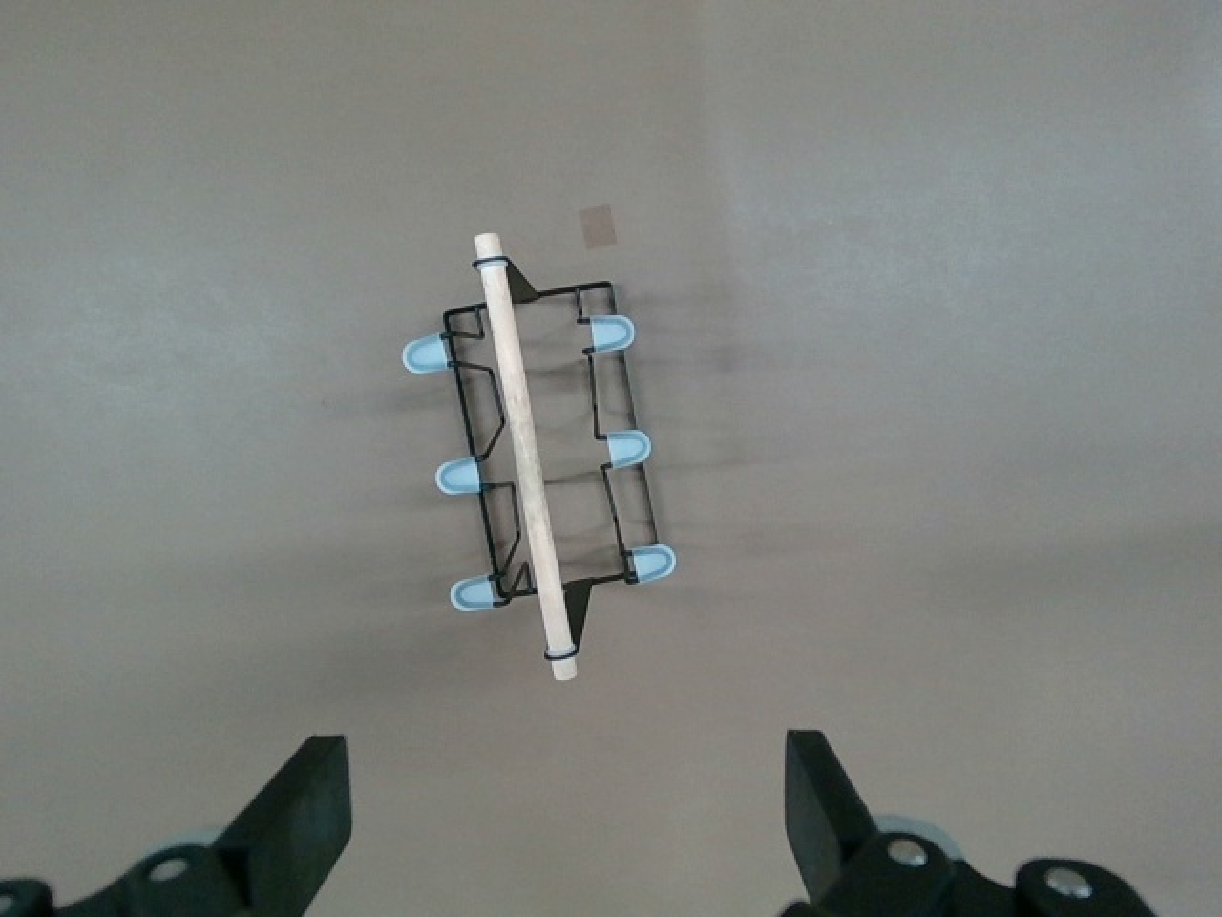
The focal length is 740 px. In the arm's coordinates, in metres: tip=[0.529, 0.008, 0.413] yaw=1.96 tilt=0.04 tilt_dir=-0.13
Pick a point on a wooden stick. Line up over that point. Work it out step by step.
Wooden stick: pixel (489, 256)
Going straight down, the gripper lands at: (615, 479)
Gap right in the picture ≈ -0.060 m
Gap up in the picture ≈ 0.144 m
Picture right, in the arm's axes = (cos(yaw), sin(yaw)) = (cos(1.96), sin(1.96)) = (-0.379, 0.925)
Picture up, in the arm's axes = (-sin(yaw), cos(yaw)) = (-0.925, -0.379)
Move = gap right × picture right + gap up × picture up = -0.060 × (-0.379, 0.925) + 0.144 × (-0.925, -0.379) = (-0.110, -0.110) m
Target = tip + move = (0.529, 0.008) + (-0.110, -0.110) = (0.419, -0.102) m
Distance to move = √((-0.110)² + (-0.110)²) = 0.156 m
Already lined up (within 0.02 m)? 0.156 ≥ 0.02, so no
